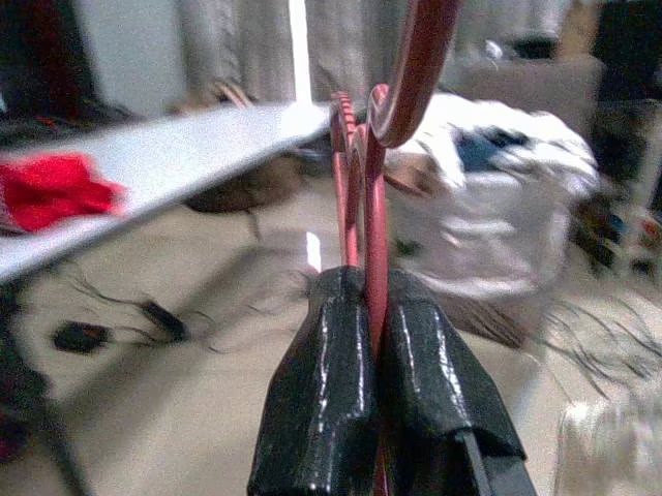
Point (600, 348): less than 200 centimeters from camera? yes
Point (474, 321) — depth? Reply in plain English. 80.9 centimeters from the camera.
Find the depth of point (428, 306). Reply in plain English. It's roughly 7.3 centimeters from the lens.
